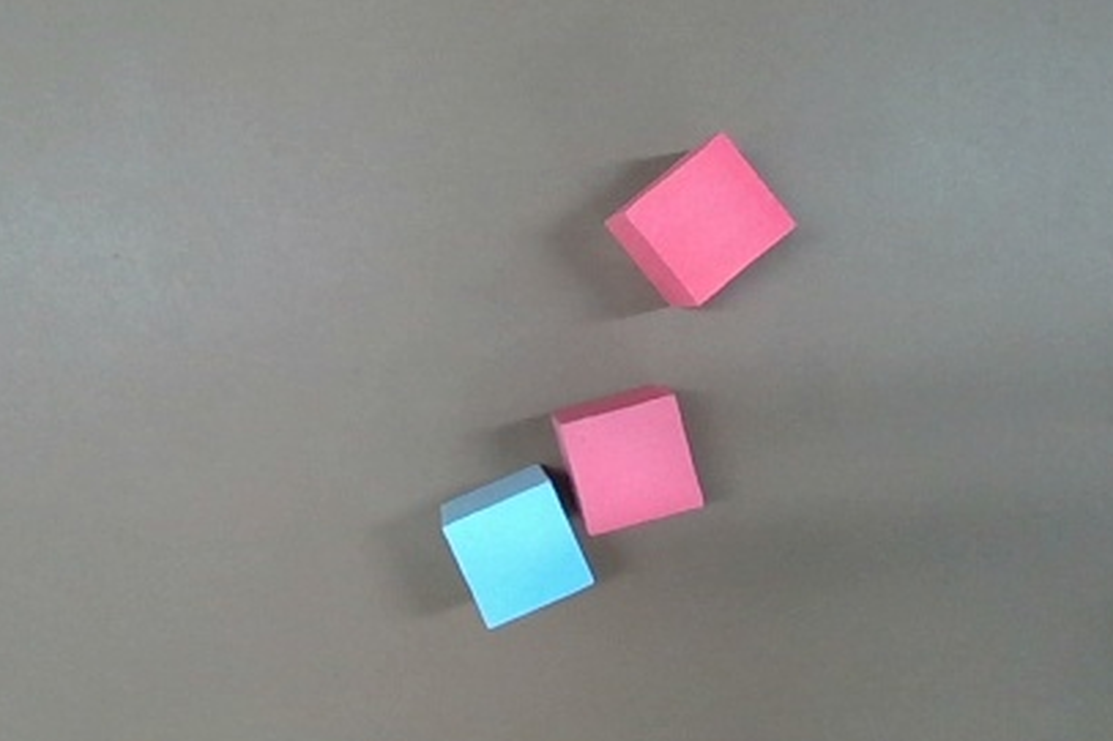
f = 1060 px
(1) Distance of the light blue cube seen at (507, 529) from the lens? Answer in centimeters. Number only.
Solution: 54
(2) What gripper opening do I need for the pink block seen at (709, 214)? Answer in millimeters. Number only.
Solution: 72
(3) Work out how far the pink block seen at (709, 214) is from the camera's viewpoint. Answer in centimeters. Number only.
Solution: 52
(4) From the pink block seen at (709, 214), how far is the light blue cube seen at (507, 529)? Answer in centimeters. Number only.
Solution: 18
